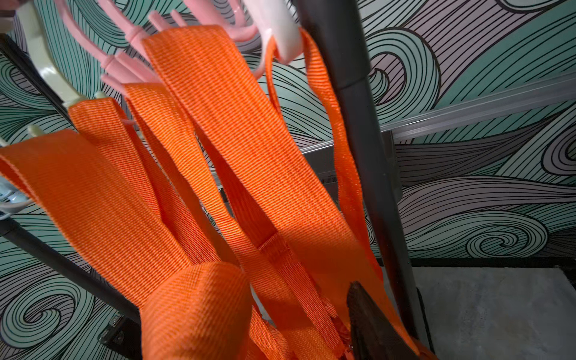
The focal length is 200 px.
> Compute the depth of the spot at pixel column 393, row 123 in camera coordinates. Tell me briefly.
15.1 inches, roughly.
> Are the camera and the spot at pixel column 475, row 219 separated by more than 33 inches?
No.
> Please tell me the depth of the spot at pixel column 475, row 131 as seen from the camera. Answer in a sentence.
The depth is 14.3 inches.
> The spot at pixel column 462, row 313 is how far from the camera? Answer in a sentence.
The spot at pixel column 462, row 313 sits about 17.3 inches away.
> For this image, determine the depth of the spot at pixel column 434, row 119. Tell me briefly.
14.0 inches from the camera.
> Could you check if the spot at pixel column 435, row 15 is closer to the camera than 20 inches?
Yes.
